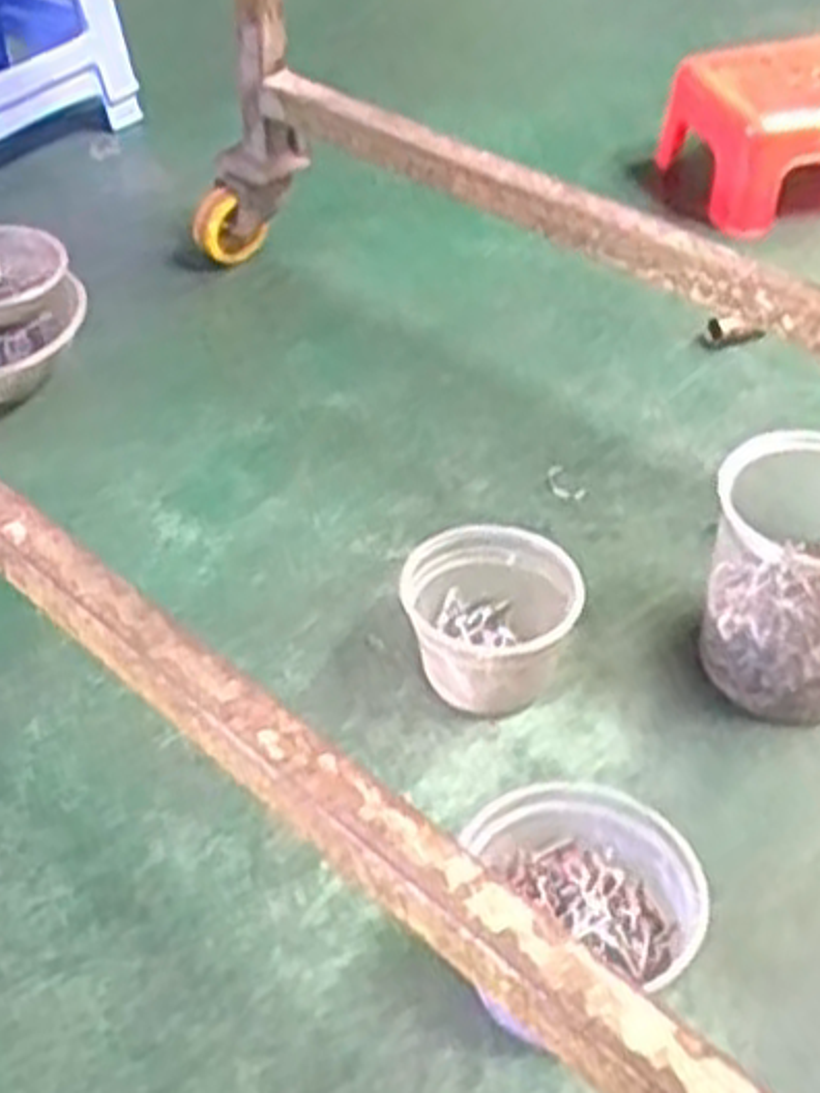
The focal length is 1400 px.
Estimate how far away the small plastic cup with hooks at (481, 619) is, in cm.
84.3
